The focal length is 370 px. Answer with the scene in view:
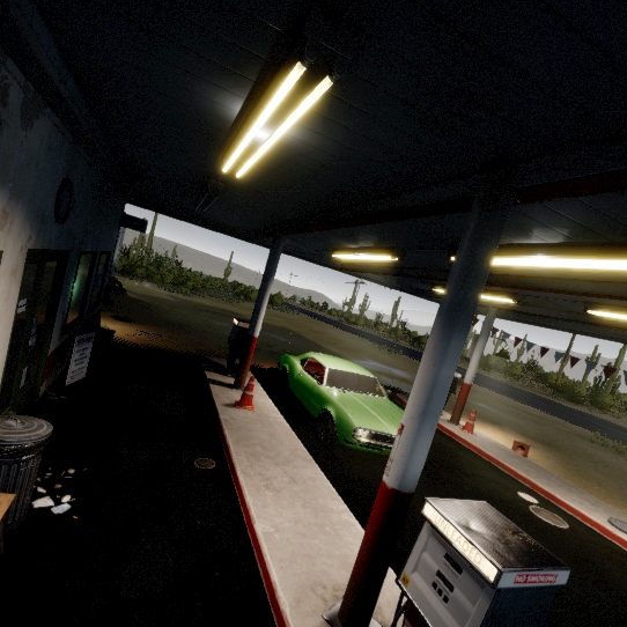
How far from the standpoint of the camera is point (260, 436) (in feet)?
21.7

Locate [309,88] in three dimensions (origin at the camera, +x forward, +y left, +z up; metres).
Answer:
(2.43, 0.03, 1.43)

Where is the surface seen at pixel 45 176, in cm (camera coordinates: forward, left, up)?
(400, 294, 150)

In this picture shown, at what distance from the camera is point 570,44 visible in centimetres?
175

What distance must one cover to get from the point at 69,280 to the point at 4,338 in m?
2.65

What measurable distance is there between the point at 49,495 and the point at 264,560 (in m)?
2.49

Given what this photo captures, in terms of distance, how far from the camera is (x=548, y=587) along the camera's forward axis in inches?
89.8

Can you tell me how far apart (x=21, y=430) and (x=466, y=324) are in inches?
160

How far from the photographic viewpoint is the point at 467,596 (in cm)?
228

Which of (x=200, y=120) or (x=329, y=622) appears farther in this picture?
(x=200, y=120)

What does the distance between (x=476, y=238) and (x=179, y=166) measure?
190 inches

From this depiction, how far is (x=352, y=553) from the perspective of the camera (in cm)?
418

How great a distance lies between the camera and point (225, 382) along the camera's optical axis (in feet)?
30.1

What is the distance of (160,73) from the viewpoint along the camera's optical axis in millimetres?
3032

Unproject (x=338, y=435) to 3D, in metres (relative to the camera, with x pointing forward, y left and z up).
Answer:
(7.16, -0.47, -2.40)

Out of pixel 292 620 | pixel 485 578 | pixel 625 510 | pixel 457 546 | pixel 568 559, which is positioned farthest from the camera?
pixel 625 510

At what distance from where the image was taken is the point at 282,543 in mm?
3989

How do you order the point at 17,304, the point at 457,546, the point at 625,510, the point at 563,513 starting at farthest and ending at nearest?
the point at 625,510 → the point at 563,513 → the point at 17,304 → the point at 457,546

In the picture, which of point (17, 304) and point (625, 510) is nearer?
point (17, 304)

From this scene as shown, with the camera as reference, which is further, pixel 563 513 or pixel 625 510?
pixel 625 510

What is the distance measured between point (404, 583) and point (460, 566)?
21.0 inches

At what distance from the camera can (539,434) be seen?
14619 mm

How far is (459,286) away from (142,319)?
14.8 metres
